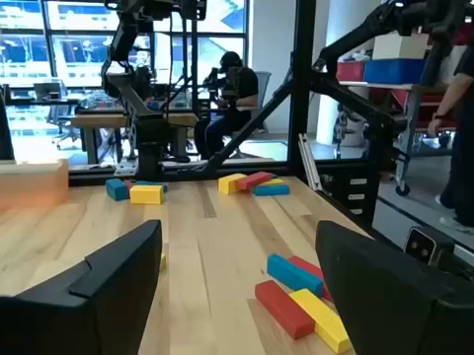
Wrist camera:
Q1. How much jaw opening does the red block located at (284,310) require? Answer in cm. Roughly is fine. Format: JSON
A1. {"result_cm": 3}

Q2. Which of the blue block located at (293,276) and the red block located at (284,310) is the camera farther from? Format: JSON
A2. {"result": "blue block"}

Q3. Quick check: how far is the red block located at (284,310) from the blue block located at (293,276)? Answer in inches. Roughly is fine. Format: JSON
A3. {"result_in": 2}

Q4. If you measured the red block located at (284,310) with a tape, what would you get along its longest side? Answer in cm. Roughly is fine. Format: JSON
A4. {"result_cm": 7}

